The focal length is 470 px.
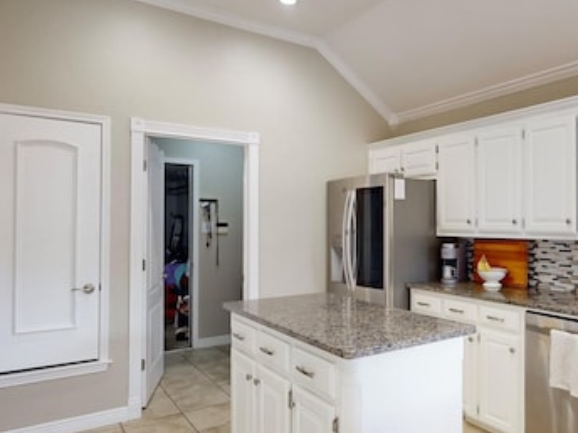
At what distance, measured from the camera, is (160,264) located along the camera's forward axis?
168 inches

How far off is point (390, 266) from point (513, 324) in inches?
42.9

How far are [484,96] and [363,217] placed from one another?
1497 millimetres

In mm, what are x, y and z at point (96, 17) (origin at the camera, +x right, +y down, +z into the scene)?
(-1315, -1412, 3648)

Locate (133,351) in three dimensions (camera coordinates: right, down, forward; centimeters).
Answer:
(-109, 99, 370)

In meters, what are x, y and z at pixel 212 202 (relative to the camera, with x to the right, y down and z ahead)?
(-0.80, -0.16, 5.54)

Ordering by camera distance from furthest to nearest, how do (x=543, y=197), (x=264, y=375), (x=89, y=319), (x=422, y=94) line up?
1. (x=422, y=94)
2. (x=89, y=319)
3. (x=543, y=197)
4. (x=264, y=375)

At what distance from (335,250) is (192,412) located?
5.65ft

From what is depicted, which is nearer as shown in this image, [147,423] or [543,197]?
[543,197]

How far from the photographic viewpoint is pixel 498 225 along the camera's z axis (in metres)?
3.25

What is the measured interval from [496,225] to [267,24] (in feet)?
8.35

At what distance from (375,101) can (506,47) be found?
1580 millimetres

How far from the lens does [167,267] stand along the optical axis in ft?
20.2

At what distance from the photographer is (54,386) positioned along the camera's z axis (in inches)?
138

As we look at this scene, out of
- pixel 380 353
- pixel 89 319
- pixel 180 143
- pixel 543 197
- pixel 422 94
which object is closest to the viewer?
pixel 380 353

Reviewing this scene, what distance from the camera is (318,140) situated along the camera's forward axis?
4.44 meters

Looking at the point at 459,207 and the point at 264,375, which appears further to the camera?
the point at 459,207

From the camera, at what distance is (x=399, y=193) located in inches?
144

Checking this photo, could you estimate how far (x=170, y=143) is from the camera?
5.32m

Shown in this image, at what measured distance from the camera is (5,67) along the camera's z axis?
11.1 ft

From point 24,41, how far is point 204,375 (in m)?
3.01

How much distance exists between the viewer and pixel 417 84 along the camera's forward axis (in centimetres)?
424

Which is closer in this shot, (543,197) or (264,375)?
(264,375)
